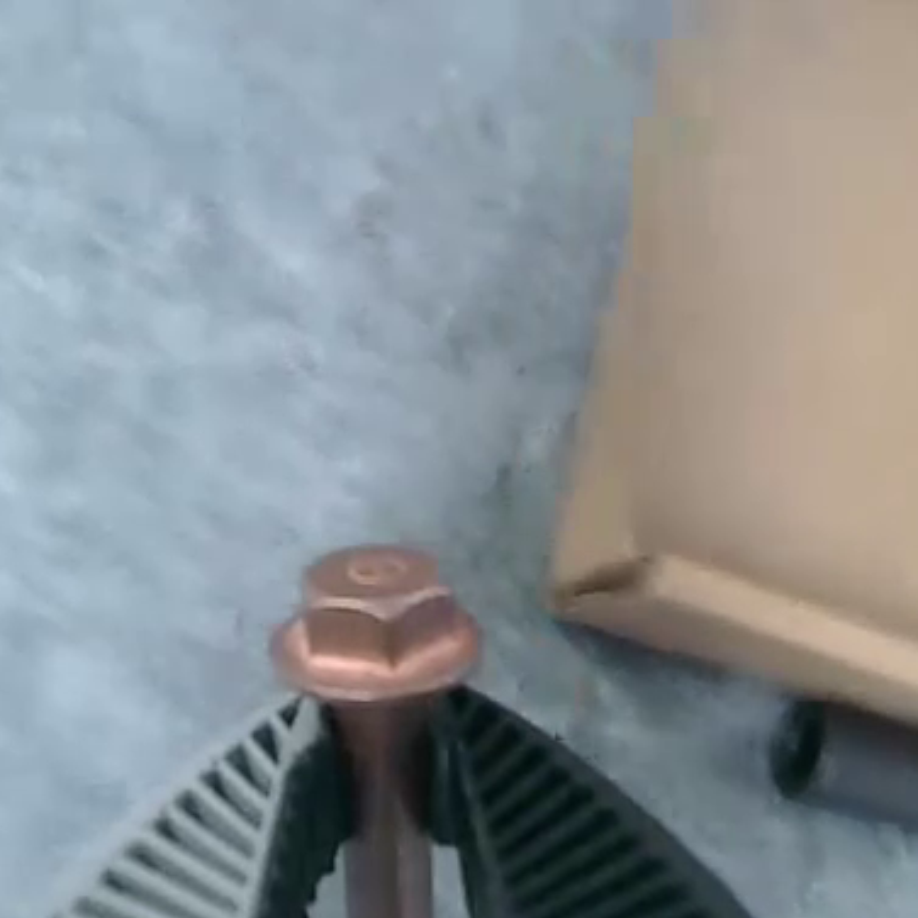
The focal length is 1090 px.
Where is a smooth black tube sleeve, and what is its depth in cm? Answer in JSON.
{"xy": [848, 760], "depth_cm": 17.7}
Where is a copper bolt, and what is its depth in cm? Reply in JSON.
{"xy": [383, 639], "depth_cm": 11.6}
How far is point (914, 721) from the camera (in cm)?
18.0
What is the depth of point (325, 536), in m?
0.169
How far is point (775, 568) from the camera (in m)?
0.201
